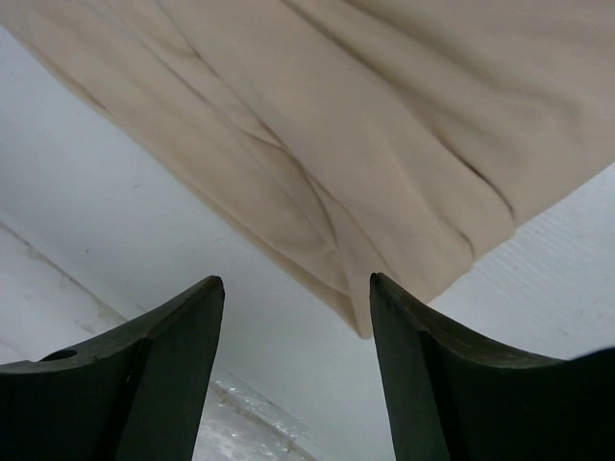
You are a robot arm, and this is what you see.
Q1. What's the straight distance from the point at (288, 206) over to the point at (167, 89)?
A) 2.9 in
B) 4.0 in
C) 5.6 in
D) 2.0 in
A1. B

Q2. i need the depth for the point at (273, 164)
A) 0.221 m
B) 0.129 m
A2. A

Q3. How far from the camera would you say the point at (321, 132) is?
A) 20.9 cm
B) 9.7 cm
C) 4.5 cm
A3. A

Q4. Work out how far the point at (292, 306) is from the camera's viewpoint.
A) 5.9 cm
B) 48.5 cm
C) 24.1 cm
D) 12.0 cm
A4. C

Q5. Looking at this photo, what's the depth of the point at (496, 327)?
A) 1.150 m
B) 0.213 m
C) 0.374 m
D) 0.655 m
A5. B

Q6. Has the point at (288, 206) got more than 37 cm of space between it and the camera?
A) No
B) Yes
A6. A

